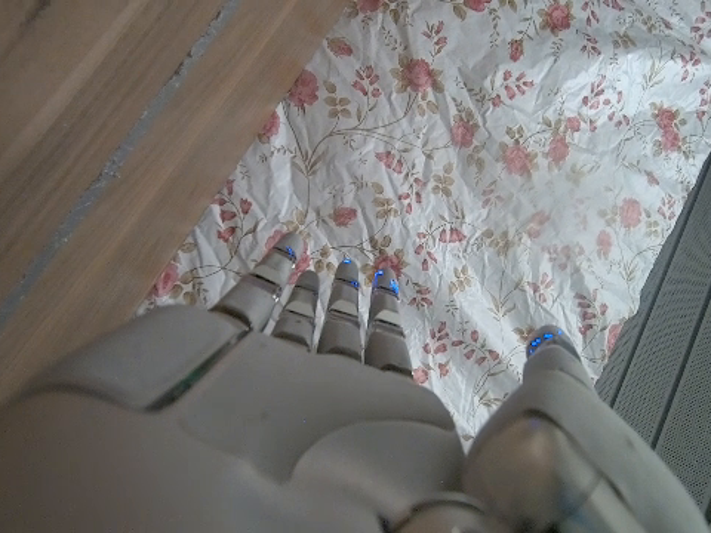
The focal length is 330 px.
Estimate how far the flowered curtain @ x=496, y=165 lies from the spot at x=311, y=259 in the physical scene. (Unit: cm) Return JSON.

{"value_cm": 38}

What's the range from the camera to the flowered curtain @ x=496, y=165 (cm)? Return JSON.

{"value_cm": 61}

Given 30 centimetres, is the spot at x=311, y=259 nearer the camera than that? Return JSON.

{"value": false}

